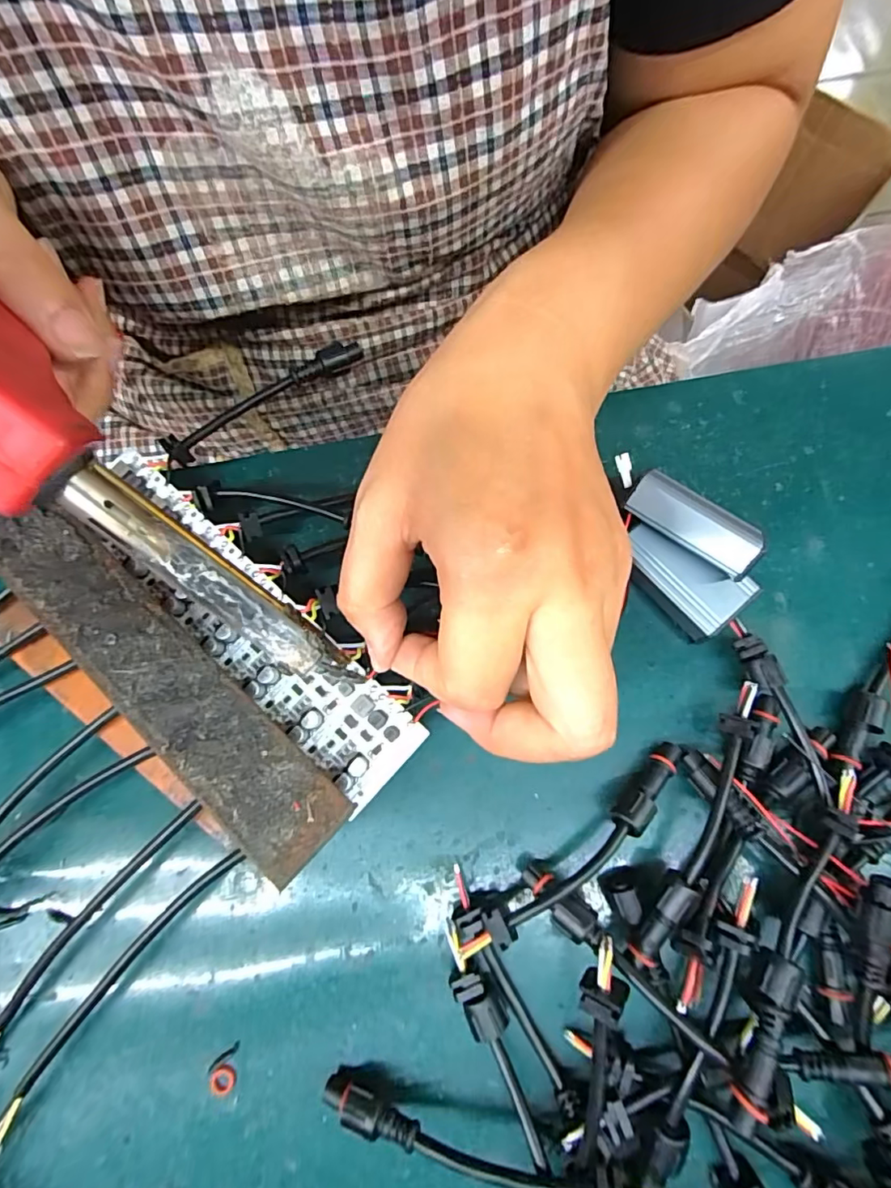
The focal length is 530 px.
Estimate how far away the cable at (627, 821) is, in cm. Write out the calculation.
Edges: (451, 939), (682, 754)
Actual size ~ 10.6 cm
Size in the image = sqrt((682 - 451)**2 + (939 - 754)**2) = 296 px
Distance = focal length * actual size / size in the image = 530 * 10.6 / 296 = 19.0 cm
